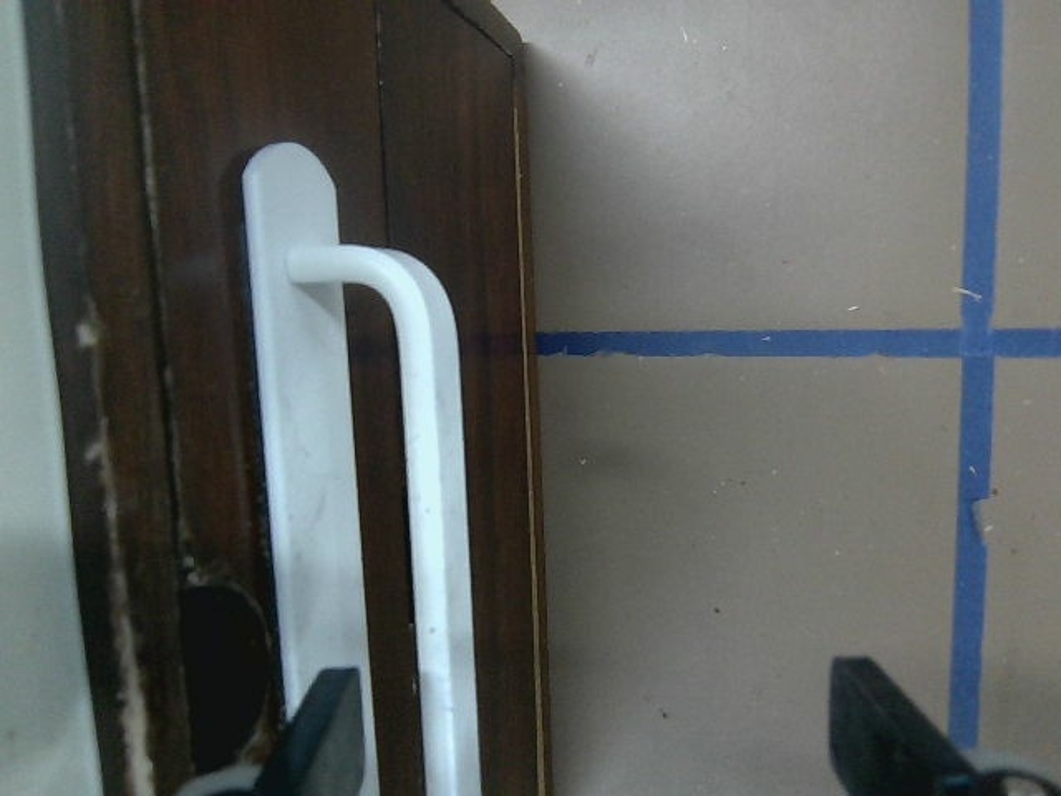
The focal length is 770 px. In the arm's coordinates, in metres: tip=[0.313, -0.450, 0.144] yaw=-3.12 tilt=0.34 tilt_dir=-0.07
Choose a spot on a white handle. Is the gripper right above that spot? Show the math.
White handle: at (300, 264)
Going straight down, the gripper lands at: (695, 518)
Gap right in the picture ~ -0.052 m
Gap up in the picture ~ 0.086 m
Picture right, in the arm's axes = (cos(yaw), sin(yaw)) = (cos(-3.12), sin(-3.12)) = (-1.000, -0.022)
Picture up, in the arm's axes = (-sin(yaw), cos(yaw)) = (0.022, -1.000)
Move = gap right * picture right + gap up * picture up = -0.052 * (-1.000, -0.022) + 0.086 * (0.022, -1.000) = (0.054, -0.085) m
Target = tip + move = (0.313, -0.450) + (0.054, -0.085) = (0.367, -0.535) m
Length of the move = sqrt(0.054**2 + (-0.085)**2) = 0.101 m
Lined up (within 0.02 m)? 0.101 >= 0.02, so no
